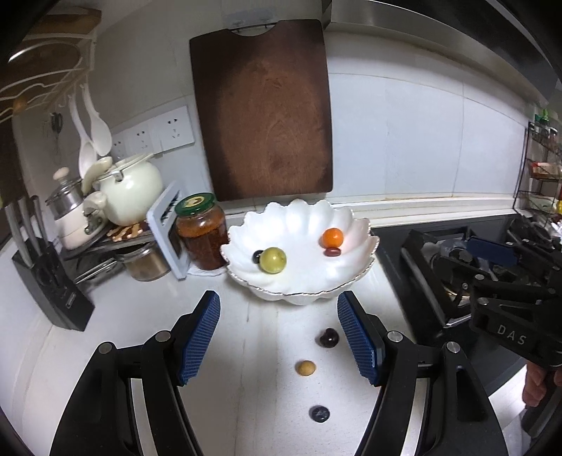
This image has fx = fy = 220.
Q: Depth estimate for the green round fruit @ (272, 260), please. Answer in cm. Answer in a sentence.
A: Measured from the camera, the green round fruit @ (272, 260) is 37.8 cm away.
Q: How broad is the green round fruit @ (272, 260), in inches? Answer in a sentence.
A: The span of the green round fruit @ (272, 260) from edge to edge is 1.9 in.
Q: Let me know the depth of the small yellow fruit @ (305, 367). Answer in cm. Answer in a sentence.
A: The small yellow fruit @ (305, 367) has a depth from the camera of 23.9 cm.
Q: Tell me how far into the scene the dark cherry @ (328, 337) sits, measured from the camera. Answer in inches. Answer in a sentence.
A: Along the camera's viewing axis, the dark cherry @ (328, 337) is 10.5 in out.
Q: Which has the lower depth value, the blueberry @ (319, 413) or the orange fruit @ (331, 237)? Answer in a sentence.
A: Out of the blueberry @ (319, 413) and the orange fruit @ (331, 237), closest to the camera is the blueberry.
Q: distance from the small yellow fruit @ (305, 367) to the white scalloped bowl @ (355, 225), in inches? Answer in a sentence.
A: The 3D distance between the small yellow fruit @ (305, 367) and the white scalloped bowl @ (355, 225) comes to 11.6 in.
